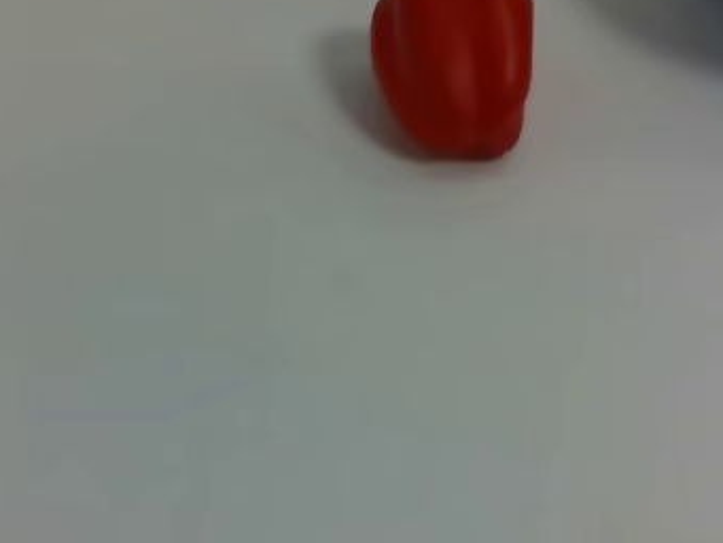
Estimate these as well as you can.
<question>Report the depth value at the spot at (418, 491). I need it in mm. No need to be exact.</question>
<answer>Looks like 441 mm.</answer>
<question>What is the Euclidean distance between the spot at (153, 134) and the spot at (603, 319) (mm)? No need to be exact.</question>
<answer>It's about 210 mm.</answer>
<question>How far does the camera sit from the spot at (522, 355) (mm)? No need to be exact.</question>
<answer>Roughly 484 mm from the viewpoint.</answer>
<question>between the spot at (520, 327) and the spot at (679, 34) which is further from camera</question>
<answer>The spot at (679, 34) is deeper.</answer>
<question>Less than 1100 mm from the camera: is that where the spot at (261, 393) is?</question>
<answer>yes</answer>
